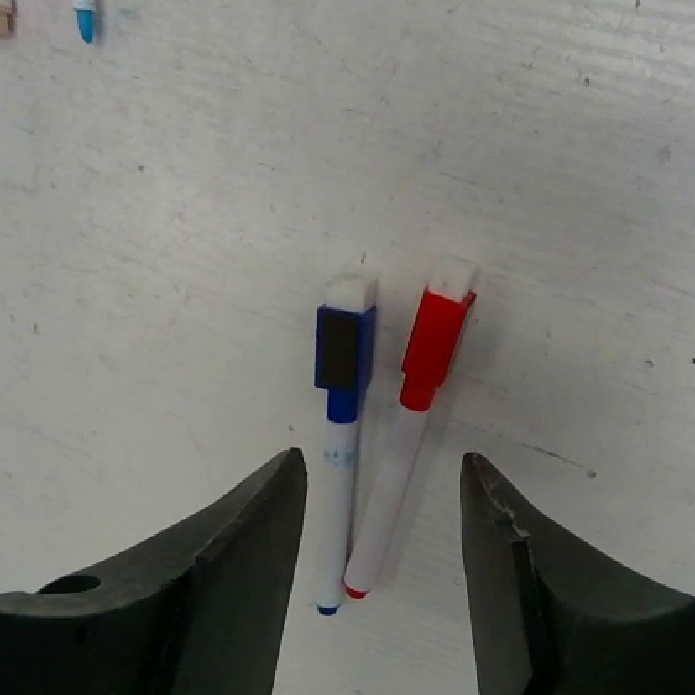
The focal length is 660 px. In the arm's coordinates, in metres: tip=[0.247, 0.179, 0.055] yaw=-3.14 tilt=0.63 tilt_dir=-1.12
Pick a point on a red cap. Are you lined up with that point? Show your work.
Red cap: pixel (438, 318)
Spot straight below the gripper: (429, 410)
Gap right in the picture ≈ 0.004 m
Gap up in the picture ≈ 0.028 m
Picture right, in the arm's axes = (cos(yaw), sin(yaw)) = (cos(-3.14), sin(-3.14)) = (-1.000, -0.002)
Picture up, in the arm's axes = (-sin(yaw), cos(yaw)) = (0.002, -1.000)
Move = gap right × picture right + gap up × picture up = 0.004 × (-1.000, -0.002) + 0.028 × (0.002, -1.000) = (-0.004, -0.028) m
Goal = tip + move = (0.247, 0.179) + (-0.004, -0.028) = (0.243, 0.151) m
Length of the move = √((-0.004)² + (-0.028)²) = 0.028 m
Lined up (within 0.02 m)? 0.028 ≥ 0.02, so no
